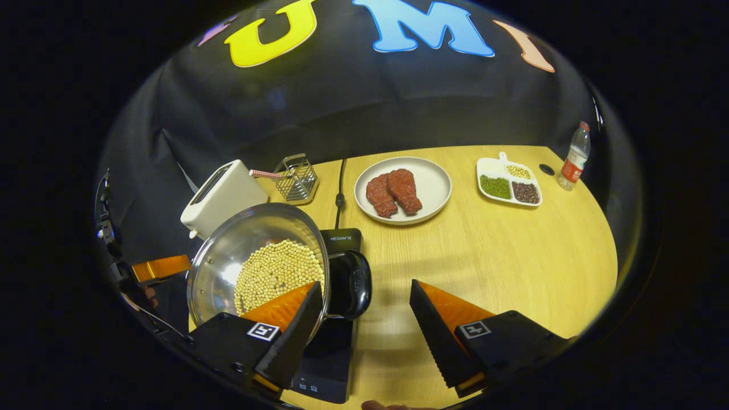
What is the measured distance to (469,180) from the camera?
0.401 m

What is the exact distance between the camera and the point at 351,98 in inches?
15.99

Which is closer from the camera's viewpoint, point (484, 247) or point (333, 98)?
point (484, 247)

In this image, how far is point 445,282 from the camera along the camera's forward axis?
26.8 centimetres

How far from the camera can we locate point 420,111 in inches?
16.83

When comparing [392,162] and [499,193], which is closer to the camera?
[499,193]

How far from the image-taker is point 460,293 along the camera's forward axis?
0.247 metres

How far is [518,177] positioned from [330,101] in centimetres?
55.1

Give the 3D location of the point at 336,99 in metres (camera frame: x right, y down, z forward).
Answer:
(-0.080, -0.339, 0.411)

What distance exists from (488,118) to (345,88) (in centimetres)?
43.3

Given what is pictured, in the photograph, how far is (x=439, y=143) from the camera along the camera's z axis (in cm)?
50.6

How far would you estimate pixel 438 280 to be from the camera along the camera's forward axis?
27.4cm

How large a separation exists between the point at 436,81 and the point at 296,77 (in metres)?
0.373

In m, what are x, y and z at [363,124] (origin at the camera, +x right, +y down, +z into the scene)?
(-0.008, -0.277, 0.477)

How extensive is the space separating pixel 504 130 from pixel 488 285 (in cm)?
53.5

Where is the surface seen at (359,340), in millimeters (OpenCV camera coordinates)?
(-11, 256, 238)

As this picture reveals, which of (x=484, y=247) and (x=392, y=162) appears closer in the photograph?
(x=484, y=247)

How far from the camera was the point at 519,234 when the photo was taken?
0.879 ft

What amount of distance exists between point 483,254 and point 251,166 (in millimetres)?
802

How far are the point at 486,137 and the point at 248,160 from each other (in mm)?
858

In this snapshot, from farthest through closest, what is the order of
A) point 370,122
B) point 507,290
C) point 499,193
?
point 370,122 > point 499,193 > point 507,290

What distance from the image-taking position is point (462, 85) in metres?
0.334

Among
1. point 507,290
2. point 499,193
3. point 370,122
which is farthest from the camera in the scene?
point 370,122
